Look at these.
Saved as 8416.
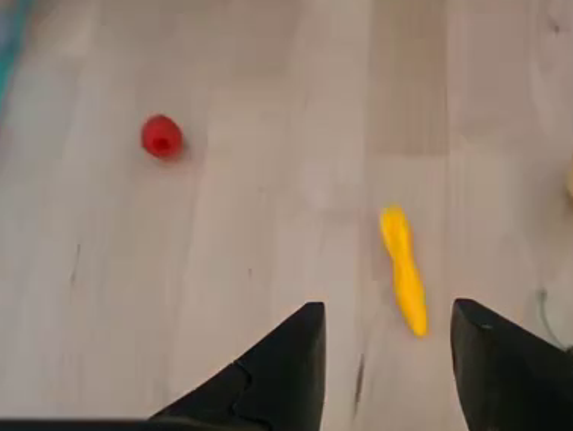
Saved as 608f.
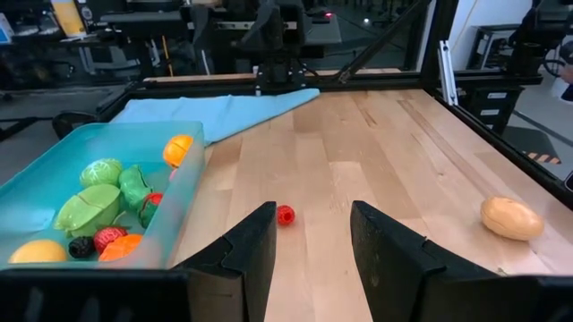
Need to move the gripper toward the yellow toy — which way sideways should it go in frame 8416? right
